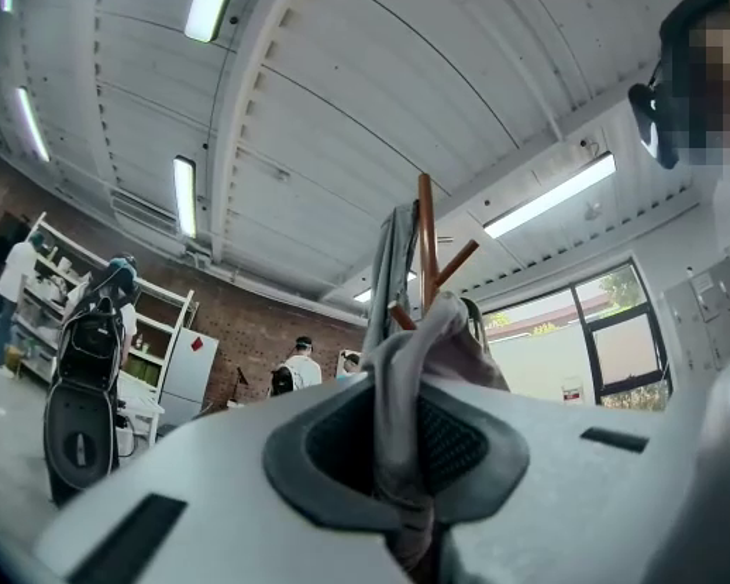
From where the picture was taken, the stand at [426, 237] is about 38.6cm away.
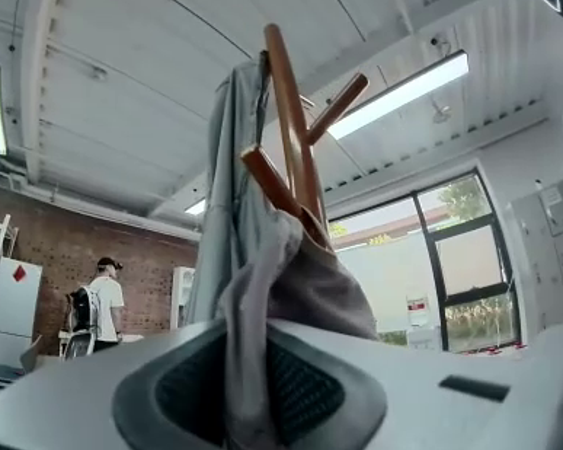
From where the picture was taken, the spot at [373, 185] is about 313.0cm away.
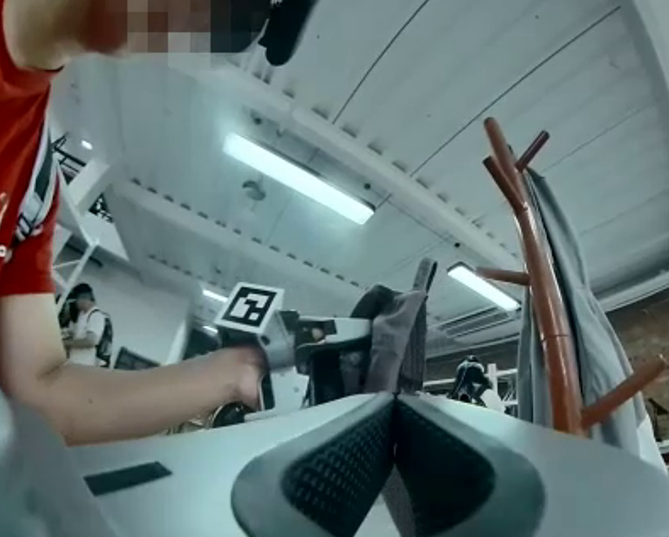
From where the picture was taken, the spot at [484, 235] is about 225.8cm away.
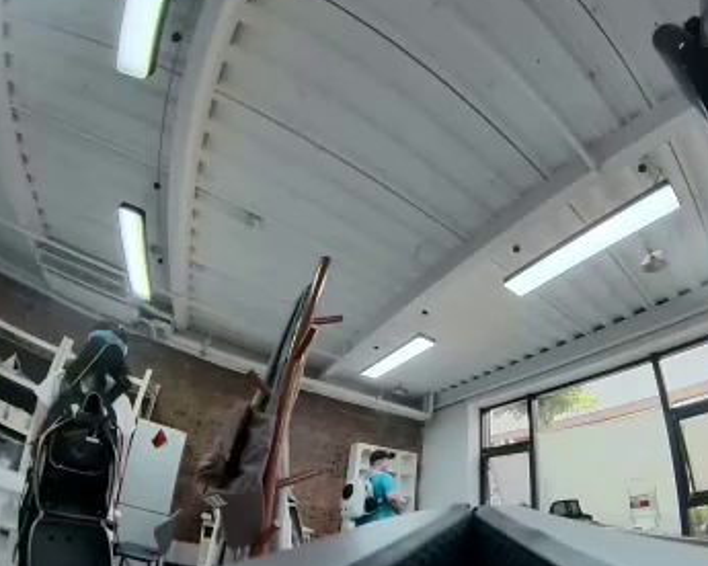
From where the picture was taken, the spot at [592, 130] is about 137.3cm away.
